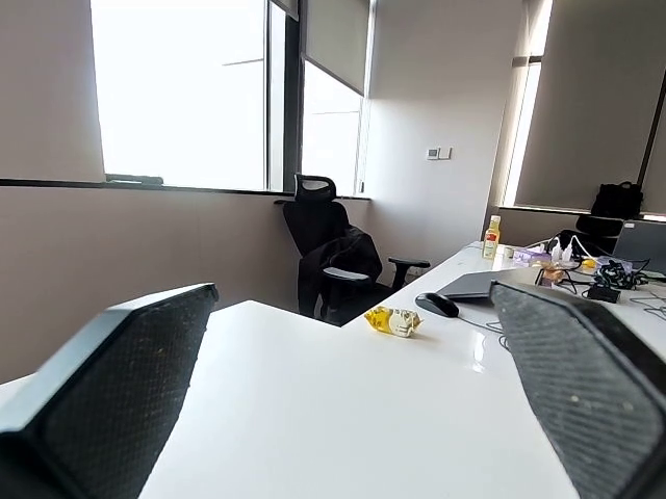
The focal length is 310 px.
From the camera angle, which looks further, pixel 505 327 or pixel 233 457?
pixel 233 457

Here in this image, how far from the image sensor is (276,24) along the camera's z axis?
1.639 meters

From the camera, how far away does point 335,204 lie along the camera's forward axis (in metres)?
1.811

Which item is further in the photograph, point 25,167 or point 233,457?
point 25,167

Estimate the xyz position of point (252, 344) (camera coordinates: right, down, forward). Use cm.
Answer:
(-14.6, 11.8, 49.9)

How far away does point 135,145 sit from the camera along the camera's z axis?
3.863 feet

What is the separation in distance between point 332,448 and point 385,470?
5.5 cm

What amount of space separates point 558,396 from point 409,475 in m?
0.284

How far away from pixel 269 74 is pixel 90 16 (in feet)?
3.019

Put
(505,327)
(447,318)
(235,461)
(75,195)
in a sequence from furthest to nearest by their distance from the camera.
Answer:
(75,195) → (447,318) → (235,461) → (505,327)

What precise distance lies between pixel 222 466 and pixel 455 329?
0.487 metres

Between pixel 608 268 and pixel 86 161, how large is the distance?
5.689 ft

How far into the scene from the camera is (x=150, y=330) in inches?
2.60

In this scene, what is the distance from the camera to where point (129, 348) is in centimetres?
6.1

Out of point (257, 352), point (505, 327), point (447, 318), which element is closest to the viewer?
point (505, 327)

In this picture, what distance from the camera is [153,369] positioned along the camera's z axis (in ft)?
0.220

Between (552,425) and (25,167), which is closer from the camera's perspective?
(552,425)

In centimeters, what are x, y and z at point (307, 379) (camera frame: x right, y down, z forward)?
(-5.0, 14.7, 42.3)

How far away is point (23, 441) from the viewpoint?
4.1 centimetres

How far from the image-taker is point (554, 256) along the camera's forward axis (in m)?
1.329

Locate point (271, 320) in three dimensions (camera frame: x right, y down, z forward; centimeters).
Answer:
(-13.7, 9.4, 58.8)

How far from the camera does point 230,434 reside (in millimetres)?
322

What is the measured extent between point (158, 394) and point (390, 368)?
43.1 centimetres
